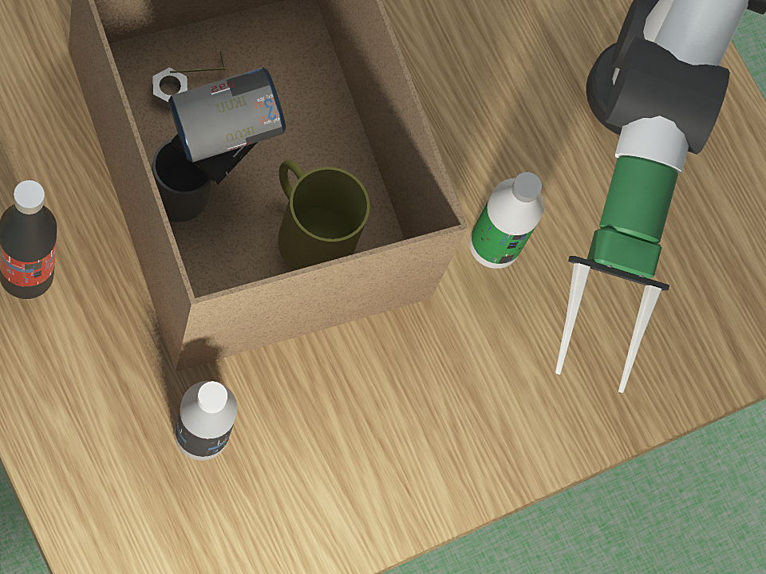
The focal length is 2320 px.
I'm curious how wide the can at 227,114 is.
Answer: 0.07 m
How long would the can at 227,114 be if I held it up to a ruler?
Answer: 0.11 m
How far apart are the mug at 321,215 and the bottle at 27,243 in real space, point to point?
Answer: 0.37 m
